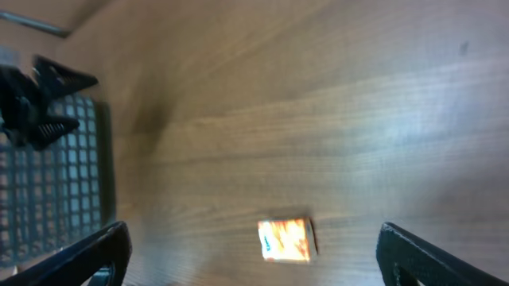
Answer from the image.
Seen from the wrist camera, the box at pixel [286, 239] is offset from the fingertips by 4.5 centimeters to the right.
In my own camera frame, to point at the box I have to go down.
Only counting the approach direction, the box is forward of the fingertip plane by 18.9 centimeters.
